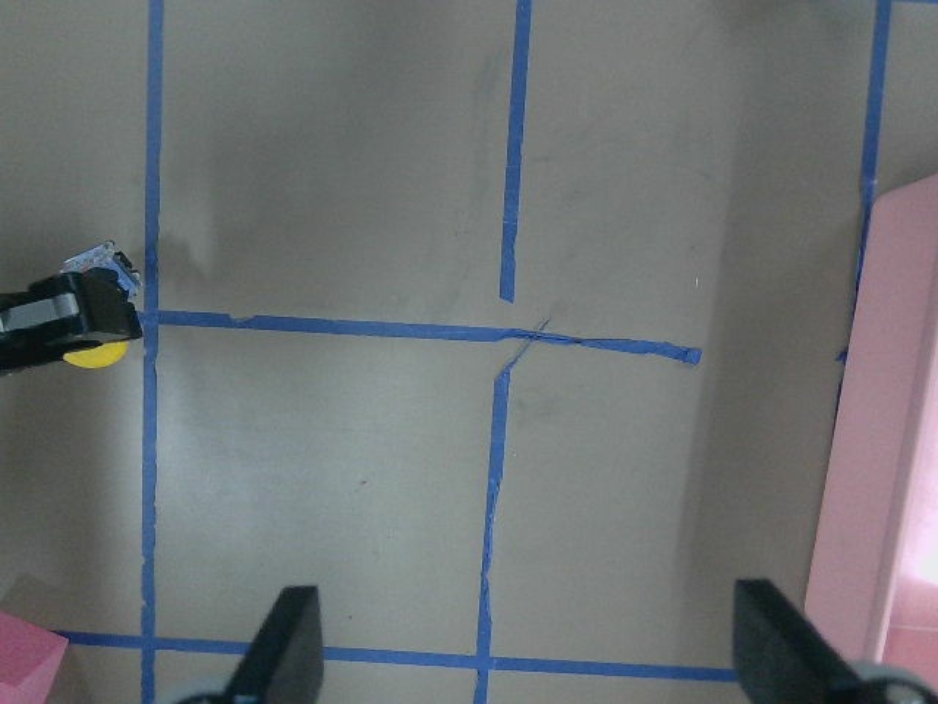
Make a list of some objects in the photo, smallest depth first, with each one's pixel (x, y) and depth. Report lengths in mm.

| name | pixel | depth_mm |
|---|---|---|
| yellow round object | [103, 355] | 374 |
| pink box | [872, 587] | 400 |
| pink box | [31, 656] | 471 |

